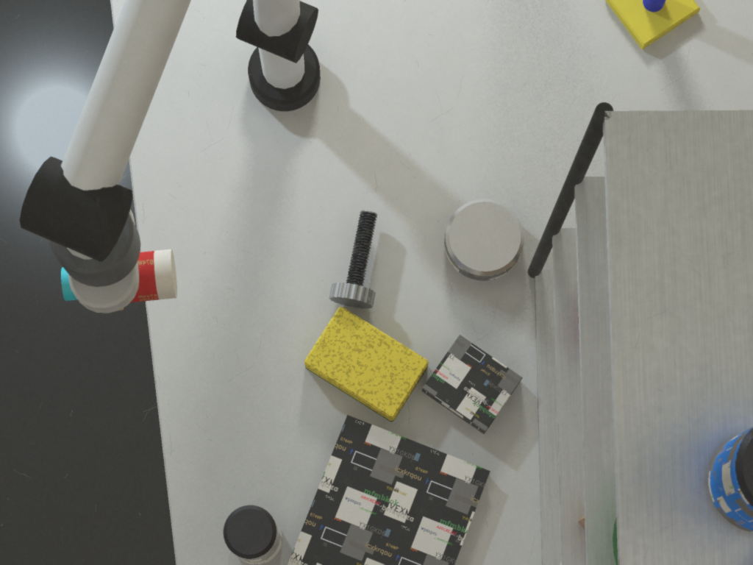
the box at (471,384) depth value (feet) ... 6.4
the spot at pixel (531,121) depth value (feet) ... 6.7
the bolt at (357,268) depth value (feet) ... 6.4
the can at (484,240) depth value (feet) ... 6.5
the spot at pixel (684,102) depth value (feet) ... 6.7
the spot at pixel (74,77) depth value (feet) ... 9.4
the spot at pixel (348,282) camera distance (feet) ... 6.4
